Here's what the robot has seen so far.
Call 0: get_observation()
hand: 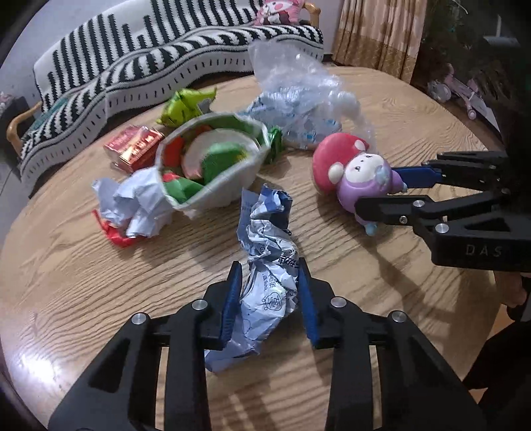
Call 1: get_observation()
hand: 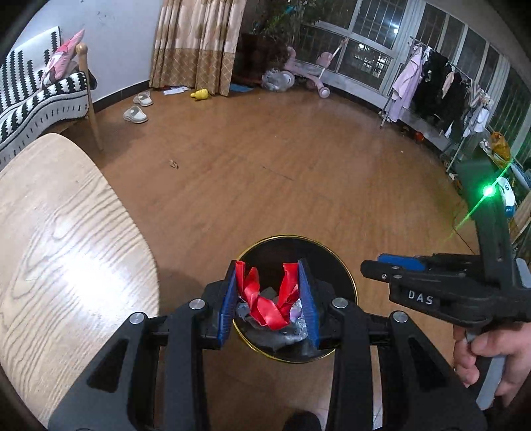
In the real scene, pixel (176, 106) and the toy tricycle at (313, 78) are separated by 168.4 cm, point to point.
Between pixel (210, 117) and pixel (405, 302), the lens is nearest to pixel (405, 302).
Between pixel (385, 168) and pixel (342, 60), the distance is 204.0 cm.
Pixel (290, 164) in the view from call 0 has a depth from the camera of 19.6 cm.
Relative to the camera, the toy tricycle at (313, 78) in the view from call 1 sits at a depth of 201.7 cm.
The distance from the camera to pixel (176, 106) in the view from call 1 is 126.8 cm.
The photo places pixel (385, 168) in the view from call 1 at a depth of 126.7 cm.
